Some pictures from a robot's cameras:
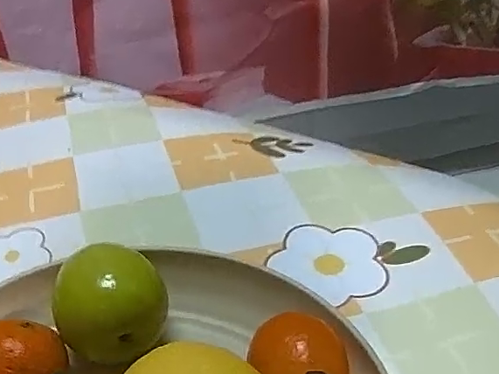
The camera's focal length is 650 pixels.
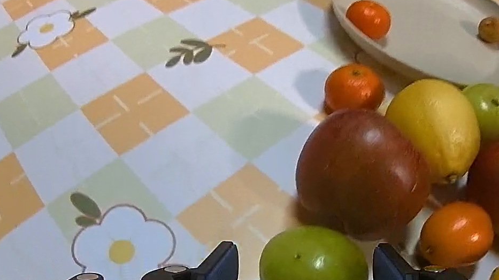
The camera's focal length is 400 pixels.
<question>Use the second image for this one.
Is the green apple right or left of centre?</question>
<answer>right</answer>
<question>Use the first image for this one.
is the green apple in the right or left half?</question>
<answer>left</answer>
